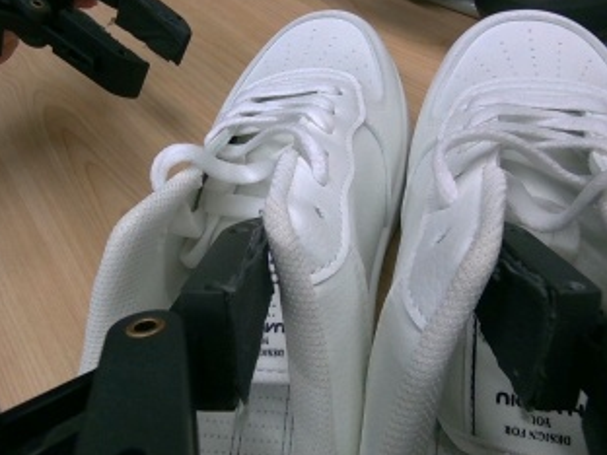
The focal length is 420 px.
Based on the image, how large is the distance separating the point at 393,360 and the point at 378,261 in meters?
0.088

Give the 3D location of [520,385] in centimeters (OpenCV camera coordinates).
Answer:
(4.0, 2.9, 7.5)

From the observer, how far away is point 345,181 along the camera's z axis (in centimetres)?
13.3

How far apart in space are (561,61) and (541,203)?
3.32 inches

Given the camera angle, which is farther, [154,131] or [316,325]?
[154,131]

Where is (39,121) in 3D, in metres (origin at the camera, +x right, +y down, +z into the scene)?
(-0.198, -0.080, 0.333)

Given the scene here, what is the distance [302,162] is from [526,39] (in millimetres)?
124

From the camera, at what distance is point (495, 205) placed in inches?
3.51

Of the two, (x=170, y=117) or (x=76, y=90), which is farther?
(x=76, y=90)

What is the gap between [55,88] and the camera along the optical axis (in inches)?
13.87

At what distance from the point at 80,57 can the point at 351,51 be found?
4.95 inches

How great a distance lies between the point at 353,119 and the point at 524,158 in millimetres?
67

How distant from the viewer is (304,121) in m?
0.147

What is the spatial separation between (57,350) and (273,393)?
151mm

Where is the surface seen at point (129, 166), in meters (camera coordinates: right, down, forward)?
(-0.112, -0.040, 0.282)

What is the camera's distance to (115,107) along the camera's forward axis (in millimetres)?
319

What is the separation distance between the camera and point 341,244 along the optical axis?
107mm

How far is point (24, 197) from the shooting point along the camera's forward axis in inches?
11.48

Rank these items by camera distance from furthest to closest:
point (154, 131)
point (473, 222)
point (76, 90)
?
1. point (76, 90)
2. point (154, 131)
3. point (473, 222)

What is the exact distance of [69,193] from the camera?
11.12 inches

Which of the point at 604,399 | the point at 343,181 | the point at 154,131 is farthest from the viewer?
the point at 154,131

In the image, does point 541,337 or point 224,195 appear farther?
point 224,195

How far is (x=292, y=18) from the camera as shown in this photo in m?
0.325
